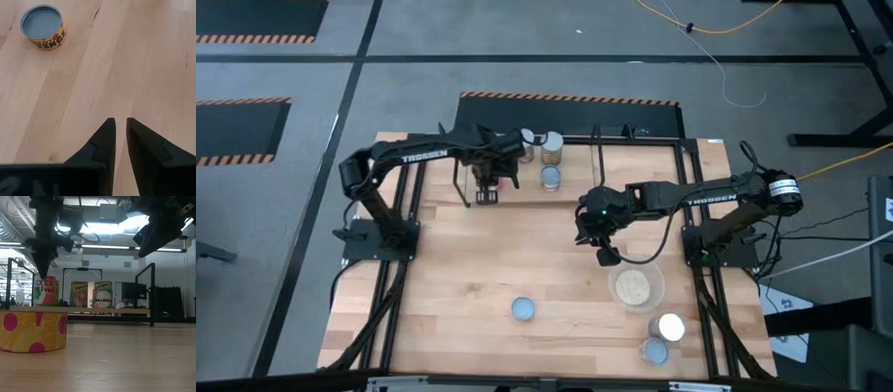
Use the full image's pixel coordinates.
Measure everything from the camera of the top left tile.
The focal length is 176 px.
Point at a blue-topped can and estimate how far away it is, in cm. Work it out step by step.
Position in the image: (43, 26)
Edge pixels: (30, 41), (60, 11)
Size in the image = √((60 − 30)² + (41 − 11)²) = 42 px
True size ≈ 6.4 cm
Distance from the camera = focal length × true size / size in the image = 176 × 6.4 / 42 = 26.8 cm
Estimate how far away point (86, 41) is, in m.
0.293
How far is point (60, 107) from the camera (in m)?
0.259
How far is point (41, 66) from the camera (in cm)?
28.1
